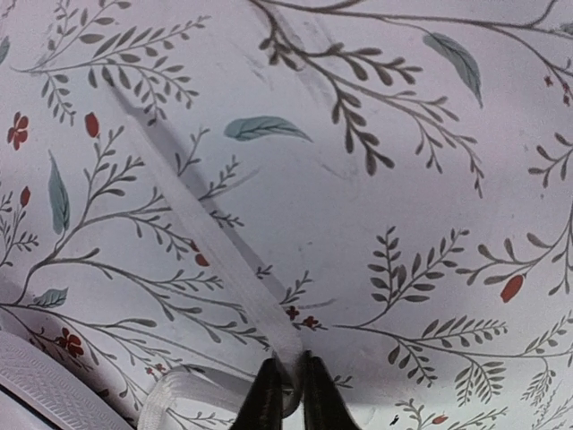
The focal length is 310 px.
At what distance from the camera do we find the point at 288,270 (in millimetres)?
90

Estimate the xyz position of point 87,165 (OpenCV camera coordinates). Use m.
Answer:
(-0.071, -0.017, 0.091)

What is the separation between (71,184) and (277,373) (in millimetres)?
99

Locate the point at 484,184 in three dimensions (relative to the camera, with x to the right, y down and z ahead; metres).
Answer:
(0.061, -0.009, 0.081)

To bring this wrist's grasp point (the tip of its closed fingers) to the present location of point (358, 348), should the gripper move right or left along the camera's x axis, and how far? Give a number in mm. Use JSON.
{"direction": "right", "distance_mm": 22}

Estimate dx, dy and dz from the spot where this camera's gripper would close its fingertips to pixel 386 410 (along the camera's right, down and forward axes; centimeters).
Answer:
(3.6, 2.2, 0.1)

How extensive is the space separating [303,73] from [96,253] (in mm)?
93

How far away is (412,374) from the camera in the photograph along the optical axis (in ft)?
0.300

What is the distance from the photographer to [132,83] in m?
0.086

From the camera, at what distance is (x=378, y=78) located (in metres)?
0.080

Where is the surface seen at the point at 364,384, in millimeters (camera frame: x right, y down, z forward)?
(27, 60, 93)

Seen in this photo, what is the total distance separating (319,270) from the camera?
0.292ft

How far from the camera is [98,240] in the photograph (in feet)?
0.311

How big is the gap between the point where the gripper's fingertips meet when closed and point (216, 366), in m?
0.027

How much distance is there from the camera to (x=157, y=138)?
8.8 cm

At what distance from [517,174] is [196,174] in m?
0.103

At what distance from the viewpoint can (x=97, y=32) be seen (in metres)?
0.085

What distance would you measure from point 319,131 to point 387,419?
0.352ft

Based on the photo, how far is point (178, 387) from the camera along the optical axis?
10.0 cm

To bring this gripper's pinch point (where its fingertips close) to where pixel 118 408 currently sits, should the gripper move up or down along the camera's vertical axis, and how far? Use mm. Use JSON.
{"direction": "down", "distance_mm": 38}

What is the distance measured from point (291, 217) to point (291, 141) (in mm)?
22

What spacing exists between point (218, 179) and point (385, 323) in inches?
2.70
